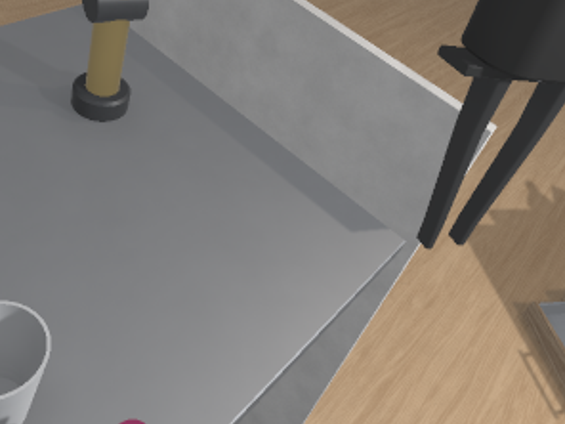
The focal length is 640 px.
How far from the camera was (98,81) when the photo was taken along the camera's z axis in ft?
2.739

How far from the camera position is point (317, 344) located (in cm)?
121.1

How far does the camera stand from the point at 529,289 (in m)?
2.081

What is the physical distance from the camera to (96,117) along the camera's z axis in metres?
0.859

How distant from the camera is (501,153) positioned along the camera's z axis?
39.3 centimetres

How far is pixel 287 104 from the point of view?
0.985m

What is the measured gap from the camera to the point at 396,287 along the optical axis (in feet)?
6.312

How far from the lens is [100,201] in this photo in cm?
78.1

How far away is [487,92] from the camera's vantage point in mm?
334

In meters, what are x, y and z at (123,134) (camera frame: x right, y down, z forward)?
(-0.217, -0.108, 0.867)
